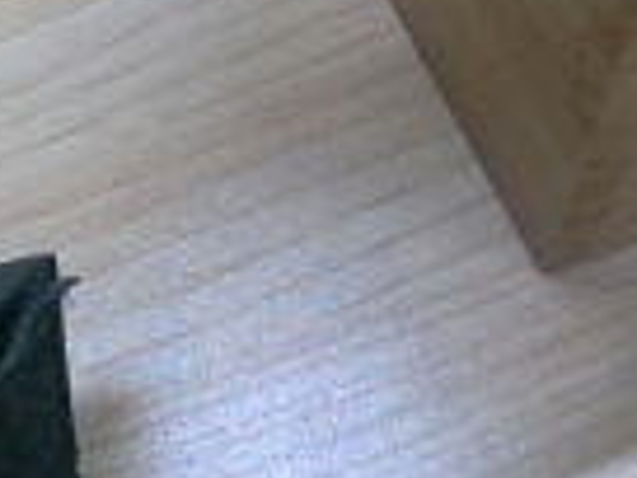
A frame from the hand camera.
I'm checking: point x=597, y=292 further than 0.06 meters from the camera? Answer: yes
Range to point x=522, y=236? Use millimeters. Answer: roughly 113 millimeters
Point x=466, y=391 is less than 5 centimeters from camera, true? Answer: no
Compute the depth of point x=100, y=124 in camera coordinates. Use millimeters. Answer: roughly 122 millimeters
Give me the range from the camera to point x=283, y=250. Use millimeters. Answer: roughly 113 millimeters
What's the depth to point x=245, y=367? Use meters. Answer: roughly 0.106 meters
